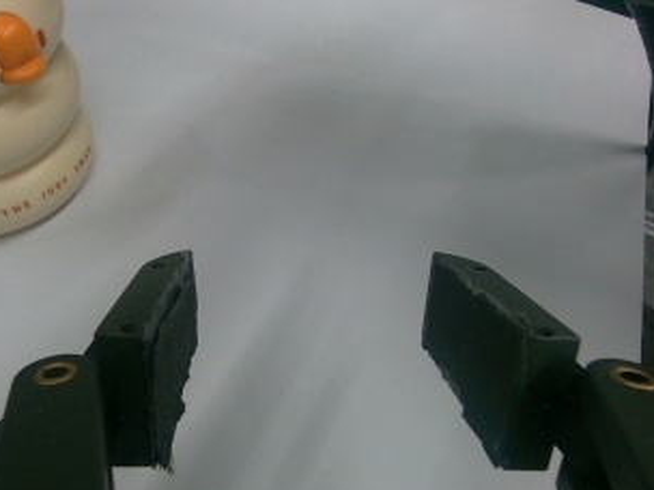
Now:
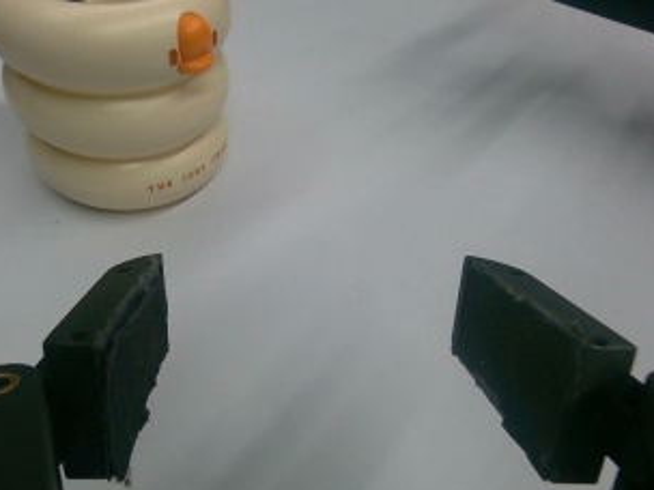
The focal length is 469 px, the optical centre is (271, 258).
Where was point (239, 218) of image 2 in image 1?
[117, 227]
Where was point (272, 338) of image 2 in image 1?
hidden
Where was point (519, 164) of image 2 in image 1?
[399, 130]
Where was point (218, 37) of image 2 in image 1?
[46, 37]
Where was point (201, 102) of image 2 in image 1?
[44, 110]
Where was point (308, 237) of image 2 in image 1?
[193, 237]
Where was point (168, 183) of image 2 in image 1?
[25, 204]
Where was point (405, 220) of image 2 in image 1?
[292, 204]
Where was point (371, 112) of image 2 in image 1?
[249, 93]
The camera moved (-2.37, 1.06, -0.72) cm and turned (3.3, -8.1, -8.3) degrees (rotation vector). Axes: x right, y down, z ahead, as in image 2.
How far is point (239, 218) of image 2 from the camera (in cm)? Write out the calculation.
In image 1: (117, 227)
Lens distortion: small
With the camera's turn undone = (117, 227) rotated by (-3.3, 8.1, 8.3) degrees = (192, 238)
Shift in x = 192 - 239 = -47 px
Pixels from centre = 192 - 271 = -79 px
Depth = (focal length * move right - pixels from centre * move ahead) / shift = (469 * (-2.37) - (-79) * (-0.72)) / (-47) = (-1111.53 - 56.88) / (-47) = -1168.41 / (-47) = 24.9 cm
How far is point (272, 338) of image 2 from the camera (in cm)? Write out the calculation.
In image 1: hidden, so can't triangulate
Depth ≈ 20.1 cm
